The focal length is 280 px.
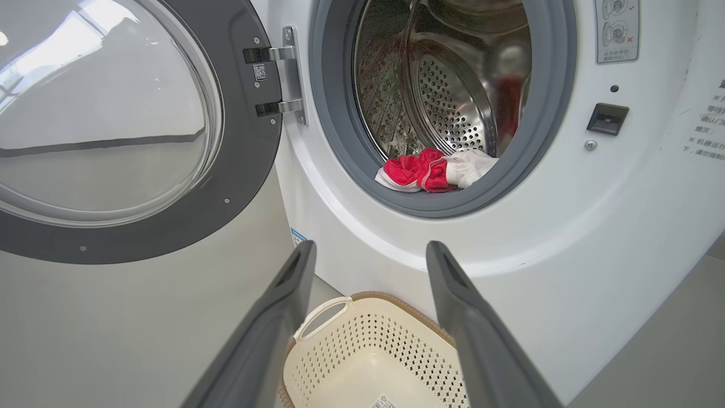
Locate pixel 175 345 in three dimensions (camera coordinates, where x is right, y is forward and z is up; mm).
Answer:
(-373, 543, -291)

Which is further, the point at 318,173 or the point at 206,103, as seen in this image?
the point at 318,173

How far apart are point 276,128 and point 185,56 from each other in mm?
152

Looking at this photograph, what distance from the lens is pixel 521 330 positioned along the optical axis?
32.2 cm

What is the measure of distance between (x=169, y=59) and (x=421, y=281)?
449 mm

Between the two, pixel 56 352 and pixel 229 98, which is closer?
pixel 229 98

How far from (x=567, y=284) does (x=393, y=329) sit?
0.301 metres

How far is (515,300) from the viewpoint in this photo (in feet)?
1.021

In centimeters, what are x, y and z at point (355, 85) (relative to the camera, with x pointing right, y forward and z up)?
(-0.8, 46.7, 19.8)

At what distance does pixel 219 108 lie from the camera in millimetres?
380

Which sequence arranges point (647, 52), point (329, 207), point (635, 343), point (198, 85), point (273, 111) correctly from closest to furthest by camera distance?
point (647, 52) → point (635, 343) → point (198, 85) → point (273, 111) → point (329, 207)

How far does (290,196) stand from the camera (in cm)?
58.9

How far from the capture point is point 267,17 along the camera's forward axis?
0.401 m

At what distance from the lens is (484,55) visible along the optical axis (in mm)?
565

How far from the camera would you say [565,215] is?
0.255 m

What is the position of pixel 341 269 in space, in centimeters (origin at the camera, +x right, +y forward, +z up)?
(-4.0, 56.9, -13.9)

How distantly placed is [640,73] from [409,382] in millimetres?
512

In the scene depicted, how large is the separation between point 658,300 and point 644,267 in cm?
3.3

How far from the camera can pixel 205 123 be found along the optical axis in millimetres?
385

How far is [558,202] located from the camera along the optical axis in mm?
256

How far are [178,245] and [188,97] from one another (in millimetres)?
226

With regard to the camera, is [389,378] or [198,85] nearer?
[198,85]

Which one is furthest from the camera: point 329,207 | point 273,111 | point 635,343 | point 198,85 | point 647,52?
point 329,207
